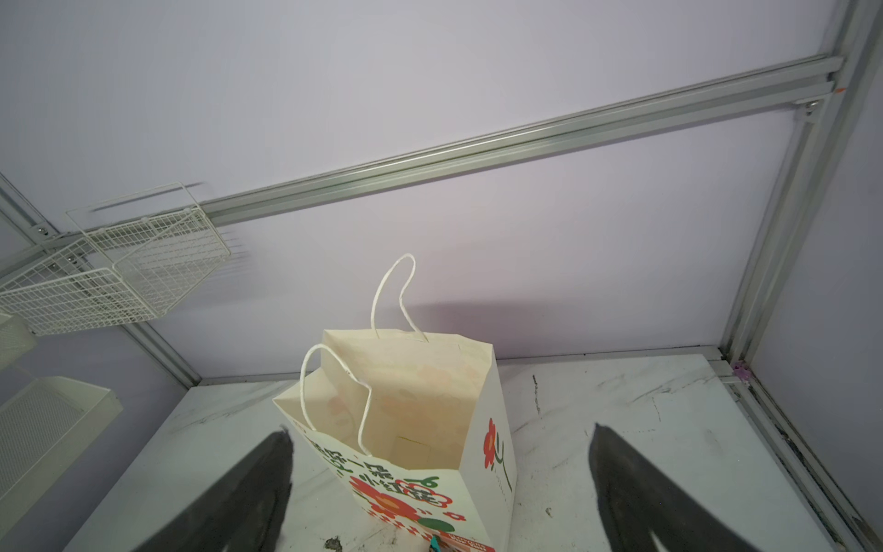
[request] You're trying to reach the paper bag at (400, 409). Move left or right?
[reply] left
[request] What forward advance puts the fingertips level with the paper bag?
[reply] approximately 26.5 centimeters
